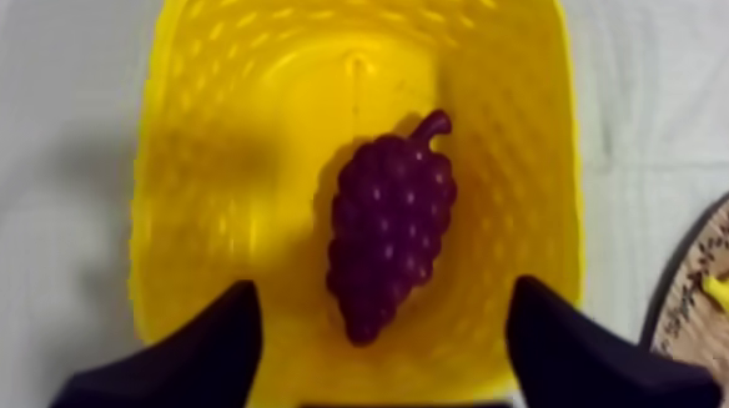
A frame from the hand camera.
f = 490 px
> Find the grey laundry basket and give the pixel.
Grey laundry basket not found.
